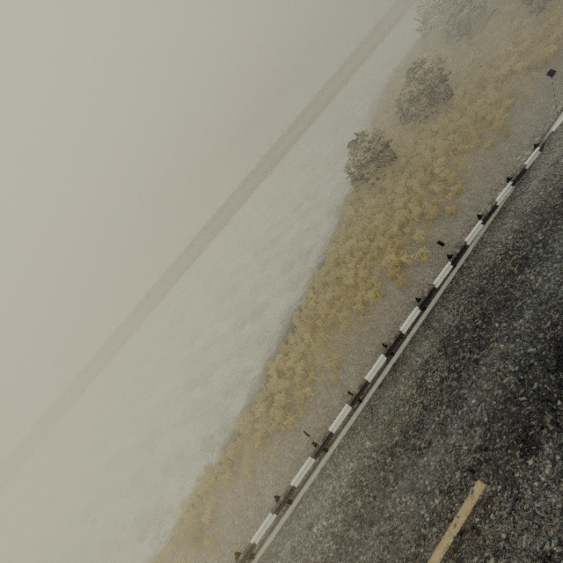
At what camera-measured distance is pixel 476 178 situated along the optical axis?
12.5m

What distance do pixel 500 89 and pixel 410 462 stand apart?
1890 centimetres

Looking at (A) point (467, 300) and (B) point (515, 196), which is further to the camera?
(B) point (515, 196)

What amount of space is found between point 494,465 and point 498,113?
1586 centimetres

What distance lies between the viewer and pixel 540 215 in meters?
9.36

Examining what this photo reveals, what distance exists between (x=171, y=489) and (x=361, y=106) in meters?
34.0

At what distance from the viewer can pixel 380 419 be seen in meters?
8.95

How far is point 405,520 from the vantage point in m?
7.05

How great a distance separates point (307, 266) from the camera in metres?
17.8

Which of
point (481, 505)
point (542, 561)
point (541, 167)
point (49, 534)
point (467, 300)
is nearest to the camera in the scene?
point (542, 561)

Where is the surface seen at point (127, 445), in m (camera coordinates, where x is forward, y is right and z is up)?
(20.08, -11.01, -11.70)

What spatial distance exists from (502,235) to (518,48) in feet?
45.5

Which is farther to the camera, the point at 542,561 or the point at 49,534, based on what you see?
the point at 49,534

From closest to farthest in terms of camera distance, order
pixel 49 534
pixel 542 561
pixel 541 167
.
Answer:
pixel 542 561 → pixel 541 167 → pixel 49 534

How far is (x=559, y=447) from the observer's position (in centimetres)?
611

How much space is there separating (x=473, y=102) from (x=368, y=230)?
9.57 meters

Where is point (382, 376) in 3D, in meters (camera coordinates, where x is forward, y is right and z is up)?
(9.78, 3.50, -3.32)

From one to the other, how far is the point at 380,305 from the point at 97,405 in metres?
31.1

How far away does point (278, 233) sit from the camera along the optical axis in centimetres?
2383

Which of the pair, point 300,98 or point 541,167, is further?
point 300,98

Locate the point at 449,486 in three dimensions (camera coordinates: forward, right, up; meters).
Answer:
(6.89, 4.10, -5.03)

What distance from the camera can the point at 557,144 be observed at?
10570 mm

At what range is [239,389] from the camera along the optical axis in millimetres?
15203
